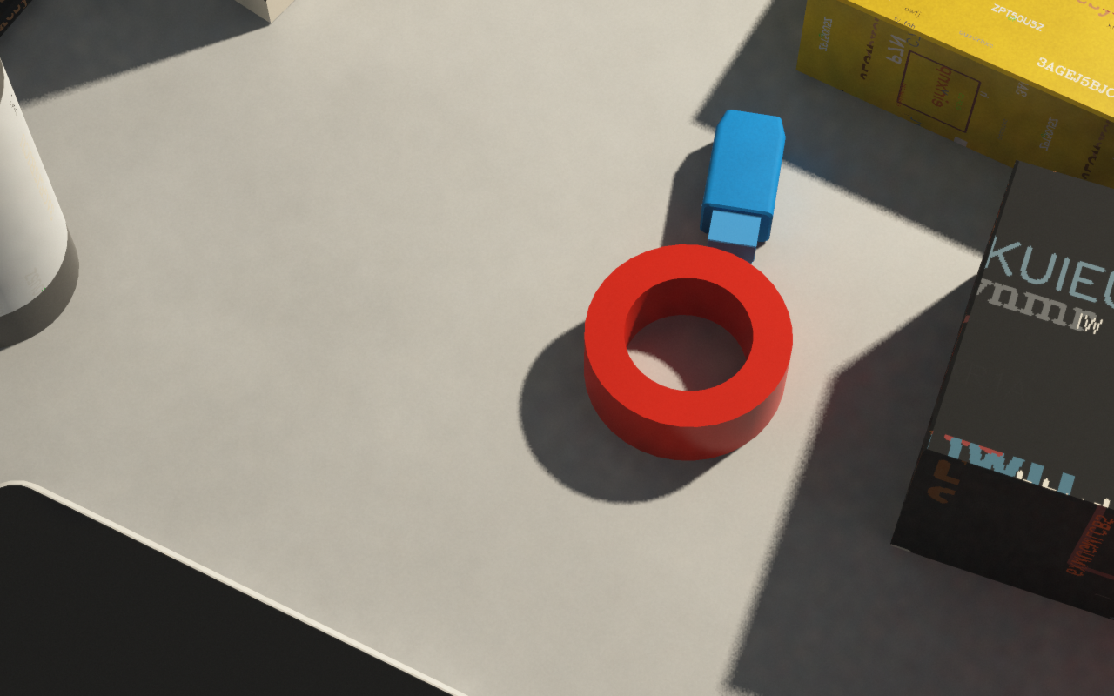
[INFO] estimated depth of the plug at <742, 182>: 21.2 inches.
[INFO] direct distance the plug at <742, 182>–the point at <197, 491>: 6.3 inches.
[INFO] estimated 3D distance, the point at <597, 7> to the point at <734, 526>: 6.4 inches.
[INFO] estimated depth of the point at <197, 491>: 20.2 inches.
[INFO] camera-to-point at <597, 7> distance: 23.0 inches.
